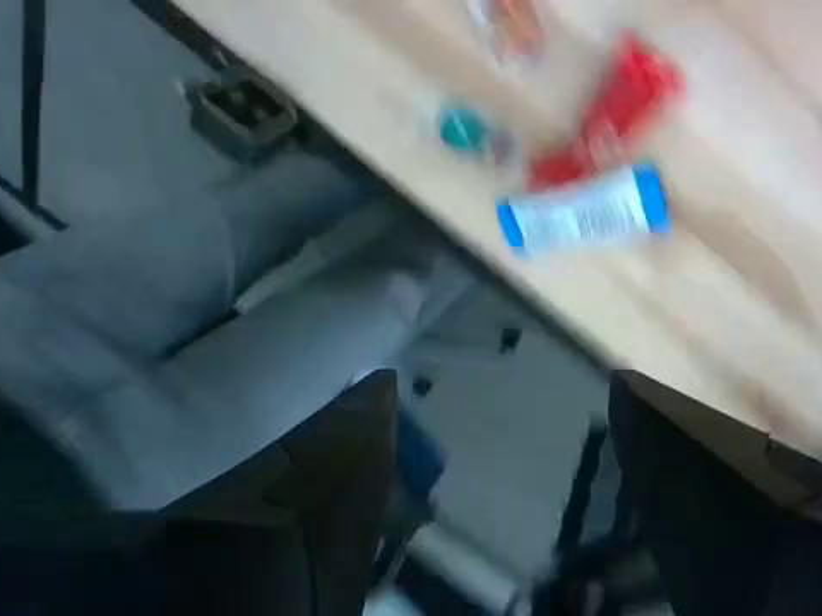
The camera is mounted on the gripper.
Hand placement for shoving the blue-and-white candy near [584, 213] toward the gripper: left or right side of it, from the camera's view?
(A) right
(B) left
Answer:
(A) right
Turn the image upside down: which of the blue-and-white candy near [584, 213] or the red candy near [608, 112] would now appear higher?
(A) the red candy
(B) the blue-and-white candy
Answer:
(B) the blue-and-white candy
Which side of the frame should the arm head for if it wants to touch the red candy near [608, 112]: left or right?
(A) right
(B) left
Answer:
(A) right
If the small green candy near [459, 127] were slid straight toward the blue-and-white candy near [584, 213], would it move right or left across the image?
(A) right
(B) left
Answer:
(A) right
Would a leftward swipe starting at the red candy near [608, 112], as seen by the camera, head toward the small green candy near [459, 127]?
(A) yes
(B) no
Answer:
(A) yes
